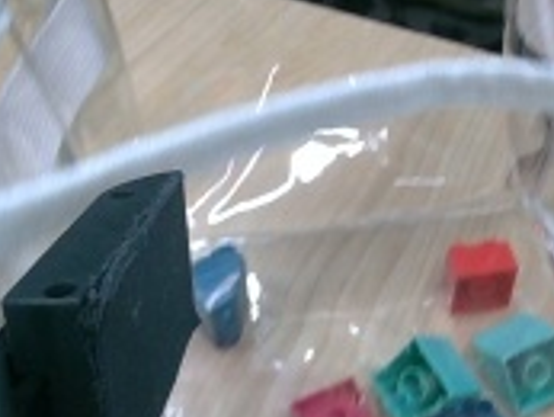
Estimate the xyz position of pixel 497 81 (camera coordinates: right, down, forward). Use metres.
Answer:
(0.048, -0.027, 0.147)

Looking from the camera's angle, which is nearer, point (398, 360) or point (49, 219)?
point (49, 219)

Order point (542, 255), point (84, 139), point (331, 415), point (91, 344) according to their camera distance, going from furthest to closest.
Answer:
point (542, 255)
point (331, 415)
point (84, 139)
point (91, 344)

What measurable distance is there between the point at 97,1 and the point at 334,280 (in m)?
0.18

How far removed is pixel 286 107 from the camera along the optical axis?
13.6 centimetres

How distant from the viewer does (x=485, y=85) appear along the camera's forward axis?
14.7 centimetres

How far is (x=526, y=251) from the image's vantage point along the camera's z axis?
371 mm

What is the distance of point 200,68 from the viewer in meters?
0.50

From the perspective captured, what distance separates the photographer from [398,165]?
427mm

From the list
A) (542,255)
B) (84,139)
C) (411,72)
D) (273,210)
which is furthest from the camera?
(273,210)

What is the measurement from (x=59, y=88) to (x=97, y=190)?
14.9cm

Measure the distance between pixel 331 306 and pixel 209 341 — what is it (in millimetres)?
63

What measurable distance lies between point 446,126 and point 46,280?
39.9cm

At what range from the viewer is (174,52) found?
517 mm

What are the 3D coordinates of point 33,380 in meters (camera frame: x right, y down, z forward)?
(-0.026, 0.018, 0.077)

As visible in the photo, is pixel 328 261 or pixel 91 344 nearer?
pixel 91 344

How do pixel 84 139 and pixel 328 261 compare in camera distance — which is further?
pixel 328 261

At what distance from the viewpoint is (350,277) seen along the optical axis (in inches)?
14.44

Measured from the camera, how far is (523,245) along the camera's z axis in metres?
0.38

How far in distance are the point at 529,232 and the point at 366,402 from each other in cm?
14.6

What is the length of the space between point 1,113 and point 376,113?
0.301 ft

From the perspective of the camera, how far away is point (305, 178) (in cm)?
42.1

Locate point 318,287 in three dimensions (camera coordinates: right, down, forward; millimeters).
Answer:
(23, 41, 363)
